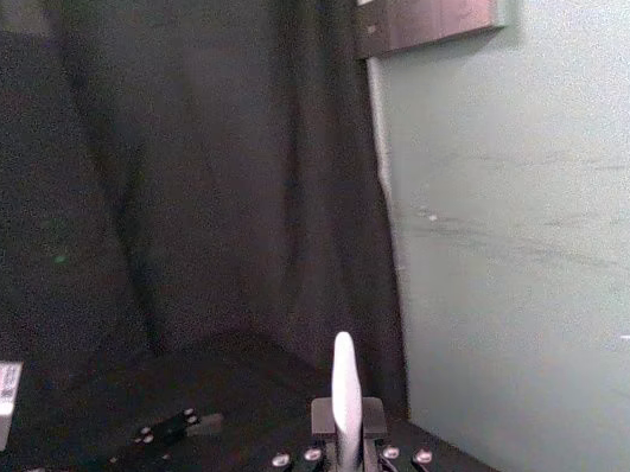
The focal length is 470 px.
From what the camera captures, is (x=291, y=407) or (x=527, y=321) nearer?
(x=291, y=407)

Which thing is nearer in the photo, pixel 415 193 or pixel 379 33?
pixel 379 33

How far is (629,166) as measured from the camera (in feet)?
1.934

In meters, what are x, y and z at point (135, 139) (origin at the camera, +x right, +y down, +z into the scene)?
(-0.292, -0.158, 0.761)

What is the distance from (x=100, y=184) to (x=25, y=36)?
0.753ft

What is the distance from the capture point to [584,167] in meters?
0.631

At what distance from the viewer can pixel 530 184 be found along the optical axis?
696 millimetres

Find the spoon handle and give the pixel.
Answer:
(344, 391)

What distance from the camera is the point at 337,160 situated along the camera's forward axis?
0.885 meters

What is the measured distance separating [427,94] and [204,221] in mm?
450

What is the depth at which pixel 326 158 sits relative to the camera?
2.896 ft

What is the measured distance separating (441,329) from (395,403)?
22.0 cm

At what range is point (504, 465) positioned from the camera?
2.875ft

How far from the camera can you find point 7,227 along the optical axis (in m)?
0.689

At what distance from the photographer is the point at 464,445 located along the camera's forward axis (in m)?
0.944

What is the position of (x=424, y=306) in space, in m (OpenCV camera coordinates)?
(0.218, 0.141, 0.930)

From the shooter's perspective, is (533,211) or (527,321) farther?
(527,321)

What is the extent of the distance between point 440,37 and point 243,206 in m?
0.439
